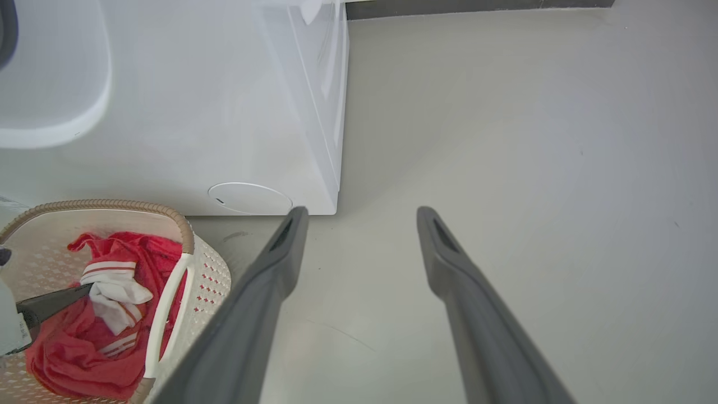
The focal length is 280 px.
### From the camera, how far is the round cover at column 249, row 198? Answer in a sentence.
From where the picture was taken, the round cover at column 249, row 198 is about 39.7 cm away.

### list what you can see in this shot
A white washing machine, a laundry basket with red and white fabric in it, two grey gripper fingers, part of another gripper at the left edge, a dark baseboard and a grey floor.

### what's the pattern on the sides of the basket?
Rows of small holes

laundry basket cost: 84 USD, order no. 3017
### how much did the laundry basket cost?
The laundry basket cost 84 USD.

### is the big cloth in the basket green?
No, the big cloth in the basket is red.

